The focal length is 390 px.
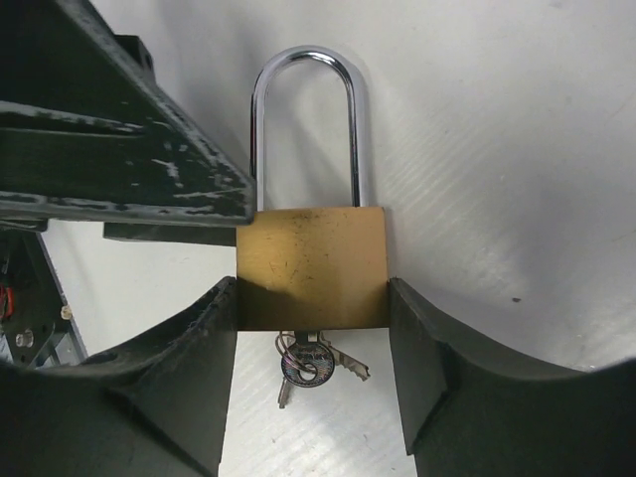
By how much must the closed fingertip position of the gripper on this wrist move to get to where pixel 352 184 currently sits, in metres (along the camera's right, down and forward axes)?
(0.015, -0.041, 0.010)

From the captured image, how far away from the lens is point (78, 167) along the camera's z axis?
0.098m

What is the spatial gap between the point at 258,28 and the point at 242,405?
0.615 feet

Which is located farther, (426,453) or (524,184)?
(524,184)

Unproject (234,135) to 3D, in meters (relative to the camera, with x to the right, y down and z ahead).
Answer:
(-0.044, -0.054, 0.198)

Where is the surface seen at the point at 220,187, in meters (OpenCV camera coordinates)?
(-0.027, -0.014, 0.104)

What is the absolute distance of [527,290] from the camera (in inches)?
5.06

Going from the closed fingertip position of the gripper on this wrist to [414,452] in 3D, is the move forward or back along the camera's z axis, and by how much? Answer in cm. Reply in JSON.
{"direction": "back", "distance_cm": 4.5}

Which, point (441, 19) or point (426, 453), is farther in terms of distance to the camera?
point (441, 19)

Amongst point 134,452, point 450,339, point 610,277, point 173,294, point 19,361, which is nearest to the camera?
point 134,452

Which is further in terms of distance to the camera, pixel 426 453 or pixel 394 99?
pixel 394 99

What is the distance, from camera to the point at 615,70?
0.119 meters

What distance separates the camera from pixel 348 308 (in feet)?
0.459

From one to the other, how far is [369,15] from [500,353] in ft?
0.477

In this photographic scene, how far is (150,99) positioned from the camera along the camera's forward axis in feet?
0.336

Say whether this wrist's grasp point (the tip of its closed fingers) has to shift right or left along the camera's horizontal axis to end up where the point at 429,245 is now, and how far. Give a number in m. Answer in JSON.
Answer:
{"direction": "right", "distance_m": 0.043}

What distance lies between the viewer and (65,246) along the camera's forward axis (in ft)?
0.912

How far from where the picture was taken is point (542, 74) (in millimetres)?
129

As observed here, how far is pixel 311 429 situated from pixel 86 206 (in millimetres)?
129

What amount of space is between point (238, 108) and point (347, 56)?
0.206 feet

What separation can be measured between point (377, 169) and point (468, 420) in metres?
0.109

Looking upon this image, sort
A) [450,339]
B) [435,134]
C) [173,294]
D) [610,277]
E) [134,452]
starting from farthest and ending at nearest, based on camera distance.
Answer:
1. [173,294]
2. [435,134]
3. [610,277]
4. [450,339]
5. [134,452]

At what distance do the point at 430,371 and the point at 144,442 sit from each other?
0.201 feet

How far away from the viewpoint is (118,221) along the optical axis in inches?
3.94

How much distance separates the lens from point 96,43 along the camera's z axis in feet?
0.329

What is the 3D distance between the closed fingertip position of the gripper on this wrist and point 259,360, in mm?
59

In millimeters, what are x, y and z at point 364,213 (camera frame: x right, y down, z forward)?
(17, -11, 145)
